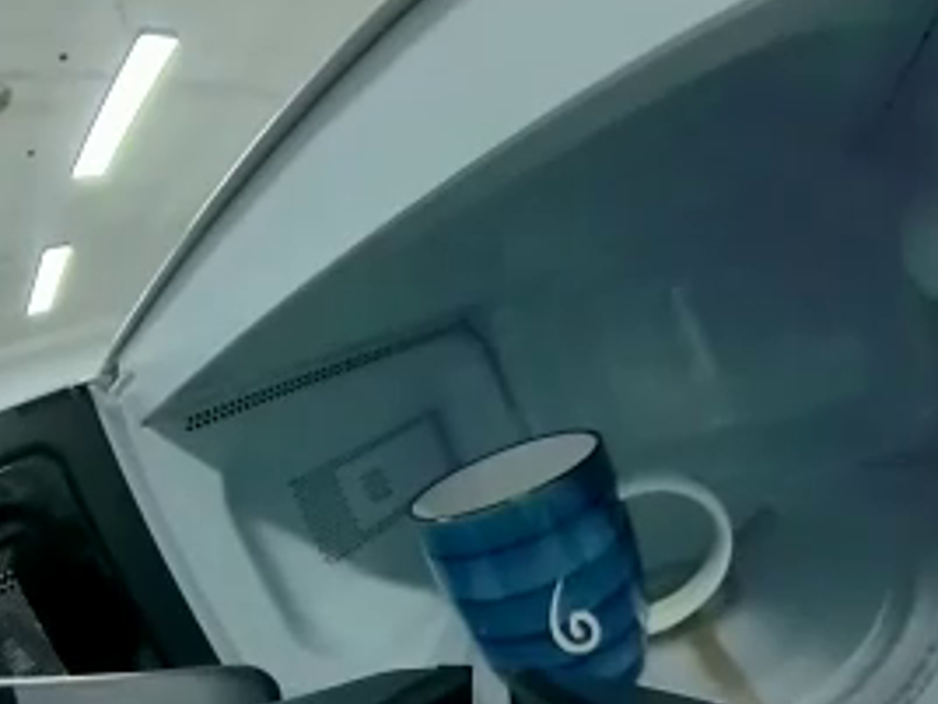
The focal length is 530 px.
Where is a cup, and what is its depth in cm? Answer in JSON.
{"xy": [554, 558], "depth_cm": 15.9}
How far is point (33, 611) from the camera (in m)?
0.176
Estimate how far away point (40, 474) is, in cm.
18.1
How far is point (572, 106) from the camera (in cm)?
6.9
